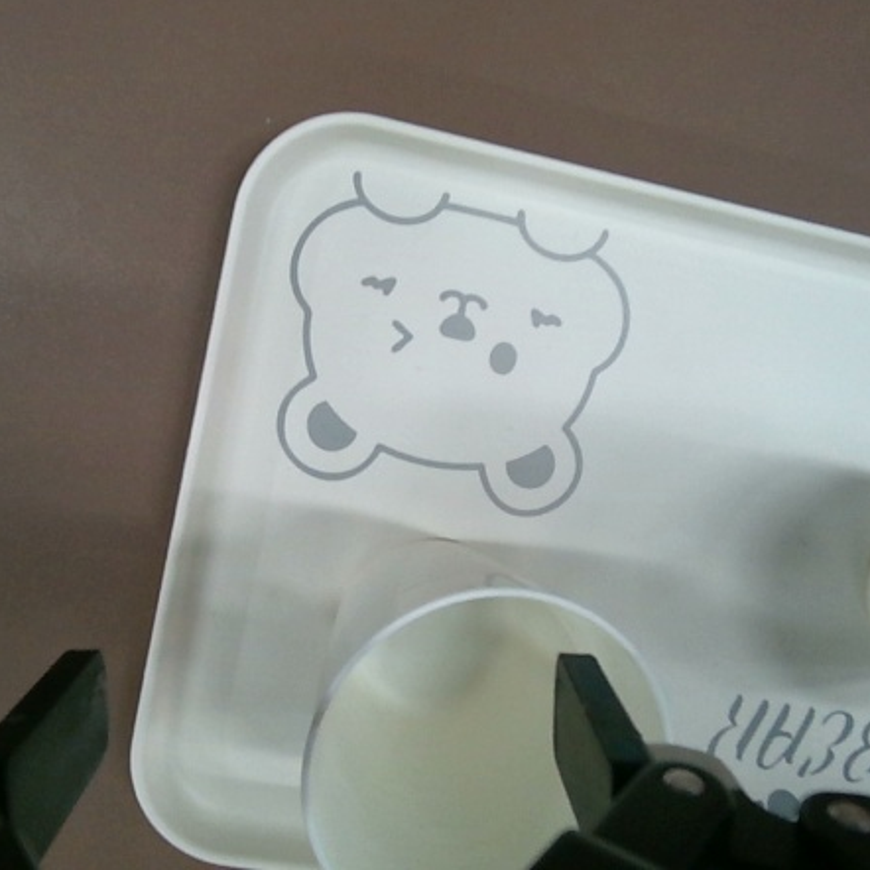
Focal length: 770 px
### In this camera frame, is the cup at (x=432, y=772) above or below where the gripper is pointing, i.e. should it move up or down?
down

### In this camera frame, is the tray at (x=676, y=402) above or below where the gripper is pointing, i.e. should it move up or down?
up

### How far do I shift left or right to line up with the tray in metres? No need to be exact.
right: 0.10

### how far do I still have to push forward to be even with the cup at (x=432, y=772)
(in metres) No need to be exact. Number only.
0.04

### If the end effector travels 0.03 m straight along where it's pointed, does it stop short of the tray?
Yes.

